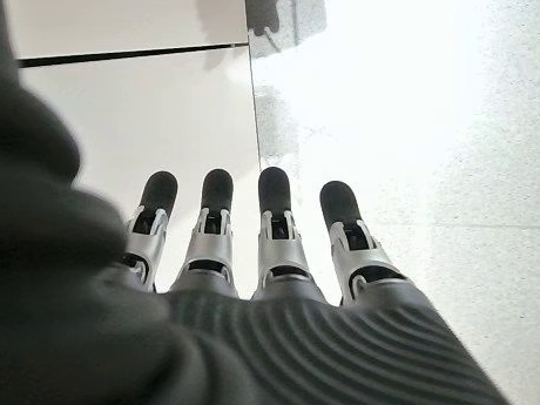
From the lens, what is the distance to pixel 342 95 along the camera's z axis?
1.637ft

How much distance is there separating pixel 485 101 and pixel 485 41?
0.240ft

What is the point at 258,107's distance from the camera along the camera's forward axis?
0.509m

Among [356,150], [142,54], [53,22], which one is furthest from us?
[356,150]

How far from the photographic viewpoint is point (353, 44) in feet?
1.552

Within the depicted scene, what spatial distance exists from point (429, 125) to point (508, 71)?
0.106m

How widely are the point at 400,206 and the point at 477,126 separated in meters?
0.141

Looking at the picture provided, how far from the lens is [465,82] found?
48.5 cm

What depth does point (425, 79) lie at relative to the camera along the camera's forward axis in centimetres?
48.6

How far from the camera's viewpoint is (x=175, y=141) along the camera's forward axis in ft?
0.905

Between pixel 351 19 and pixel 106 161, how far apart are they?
1.304 feet

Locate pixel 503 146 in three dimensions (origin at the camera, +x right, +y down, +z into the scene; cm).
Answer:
(30.2, -7.5, 51.1)

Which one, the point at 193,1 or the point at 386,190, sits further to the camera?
the point at 386,190

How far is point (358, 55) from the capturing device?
0.479 meters

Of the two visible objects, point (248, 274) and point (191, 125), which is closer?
point (191, 125)

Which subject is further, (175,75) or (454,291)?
(454,291)

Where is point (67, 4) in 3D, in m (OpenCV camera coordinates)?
(-0.101, -0.100, 0.159)

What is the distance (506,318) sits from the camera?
0.609m

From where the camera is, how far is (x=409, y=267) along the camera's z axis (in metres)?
0.593

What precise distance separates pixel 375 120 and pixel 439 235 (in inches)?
7.90

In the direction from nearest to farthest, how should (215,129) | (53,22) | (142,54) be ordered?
(53,22) → (142,54) → (215,129)

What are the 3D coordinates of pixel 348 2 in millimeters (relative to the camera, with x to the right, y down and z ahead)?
(98, -254, 456)

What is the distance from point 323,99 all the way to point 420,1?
0.519 feet
